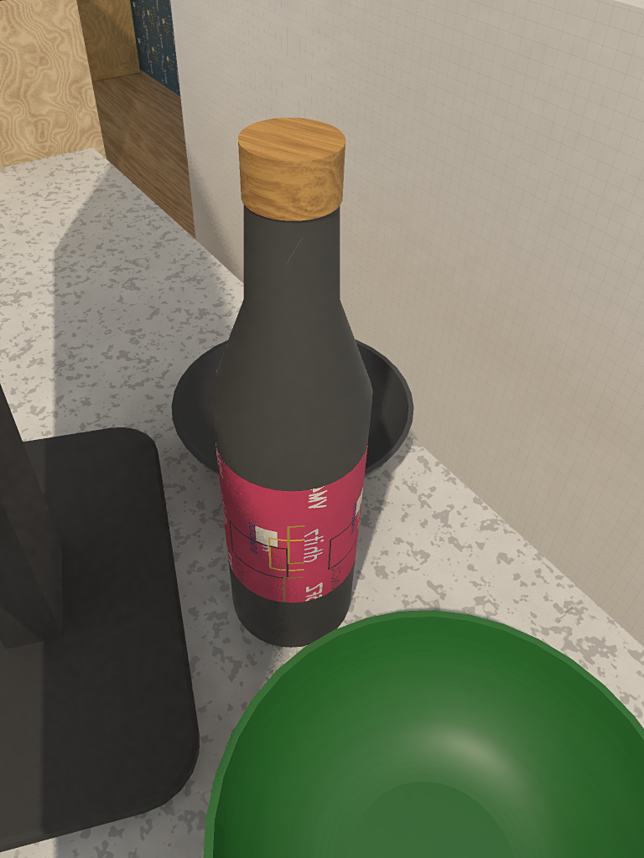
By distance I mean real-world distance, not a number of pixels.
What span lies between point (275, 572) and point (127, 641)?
0.086 meters

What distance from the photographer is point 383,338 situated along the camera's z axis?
63.1 cm

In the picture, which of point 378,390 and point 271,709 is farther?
point 378,390

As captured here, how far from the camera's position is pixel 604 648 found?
34.0 cm

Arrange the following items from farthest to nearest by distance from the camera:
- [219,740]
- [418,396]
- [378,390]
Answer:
1. [418,396]
2. [378,390]
3. [219,740]

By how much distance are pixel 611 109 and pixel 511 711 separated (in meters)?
0.305

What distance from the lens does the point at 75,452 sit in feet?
1.342

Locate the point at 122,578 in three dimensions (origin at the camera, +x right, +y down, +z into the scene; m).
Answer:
(-0.099, 0.074, 0.349)

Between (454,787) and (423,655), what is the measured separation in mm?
54

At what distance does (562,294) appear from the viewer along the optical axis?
1.457 ft

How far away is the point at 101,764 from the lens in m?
0.286

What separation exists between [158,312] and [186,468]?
0.532ft

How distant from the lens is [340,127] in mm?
563

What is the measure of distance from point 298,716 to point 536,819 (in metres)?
0.102

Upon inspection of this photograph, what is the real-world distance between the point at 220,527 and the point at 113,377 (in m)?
0.150

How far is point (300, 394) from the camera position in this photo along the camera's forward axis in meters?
0.231

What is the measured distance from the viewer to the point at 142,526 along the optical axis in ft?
1.221

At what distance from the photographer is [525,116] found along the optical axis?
414mm

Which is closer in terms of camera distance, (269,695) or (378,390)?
(269,695)

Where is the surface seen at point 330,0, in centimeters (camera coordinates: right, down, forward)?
(0.6, -31.4, 51.4)

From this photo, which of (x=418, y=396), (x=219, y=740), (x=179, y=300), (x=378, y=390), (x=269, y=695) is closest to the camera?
(x=269, y=695)

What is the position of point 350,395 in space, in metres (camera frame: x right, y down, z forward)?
(0.010, -0.011, 0.242)
